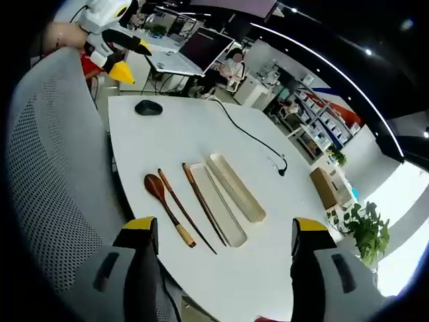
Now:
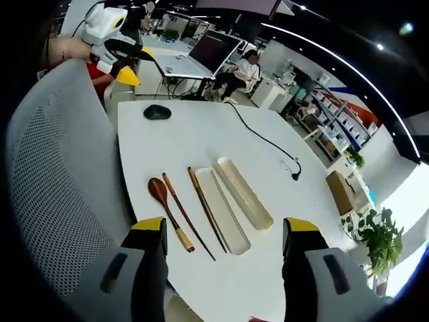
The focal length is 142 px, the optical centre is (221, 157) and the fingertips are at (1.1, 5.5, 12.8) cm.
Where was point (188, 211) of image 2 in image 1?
[186, 207]
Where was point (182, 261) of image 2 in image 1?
[184, 257]
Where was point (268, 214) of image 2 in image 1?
[260, 207]
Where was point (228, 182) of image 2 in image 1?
[222, 177]
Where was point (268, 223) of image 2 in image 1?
[261, 216]
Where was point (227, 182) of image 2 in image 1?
[221, 178]
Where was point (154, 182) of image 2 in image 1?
[150, 178]
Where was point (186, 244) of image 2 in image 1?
[187, 239]
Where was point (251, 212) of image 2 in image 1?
[245, 206]
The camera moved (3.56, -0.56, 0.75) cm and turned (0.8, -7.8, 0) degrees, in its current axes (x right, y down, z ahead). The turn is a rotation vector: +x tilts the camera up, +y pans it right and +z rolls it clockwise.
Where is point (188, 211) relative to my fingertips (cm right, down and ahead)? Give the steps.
Same point in image 1: (186, 207)
Lens distortion: small
Without the rotation = (186, 207) rotated by (-0.8, 7.8, 0) degrees = (206, 208)
Disparity in x = 206 − 188 = 18 px
Pixels from centre = 206 − 221 = -15 px
Depth = (focal length × move right − pixels from centre × move ahead) / disparity = (142 × 3.56 − (-15) × 0.75) / 18 = (505.52 − (-11.25)) / 18 = 516.77 / 18 = 28.7 cm
Right of the camera ≈ -7.1 cm
Down from the camera ≈ 11.7 cm
Offset = (right, down, depth) − fingertips = (-7.1, 11.7, 28.7) − (1.1, 5.5, 12.8) = (-8.2, 6.2, 15.9) cm
Between the fingers? no
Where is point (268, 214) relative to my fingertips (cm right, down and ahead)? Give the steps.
Same point in image 1: (260, 207)
Lens distortion: too large to triangulate
Depth ≈ 34.8 cm
Right of the camera ≈ 12.8 cm
Down from the camera ≈ 15.5 cm
Offset = (right, down, depth) − fingertips = (12.8, 15.5, 34.8) − (1.1, 5.5, 12.8) = (11.7, 10.0, 22.0) cm
Between the fingers? no
